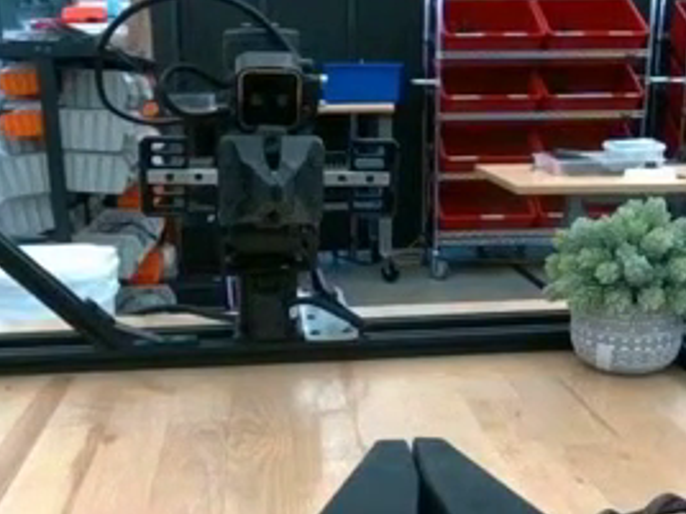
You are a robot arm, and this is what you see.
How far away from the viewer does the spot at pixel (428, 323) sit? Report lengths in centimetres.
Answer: ~81 centimetres.
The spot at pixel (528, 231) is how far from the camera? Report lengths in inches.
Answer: ~177 inches.
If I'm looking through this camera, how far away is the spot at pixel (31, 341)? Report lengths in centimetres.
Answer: ~77 centimetres.
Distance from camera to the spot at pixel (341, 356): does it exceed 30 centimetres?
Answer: Yes.
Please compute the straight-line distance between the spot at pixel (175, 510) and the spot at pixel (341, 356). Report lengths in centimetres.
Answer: ~29 centimetres.
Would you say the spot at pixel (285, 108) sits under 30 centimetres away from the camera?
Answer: No.
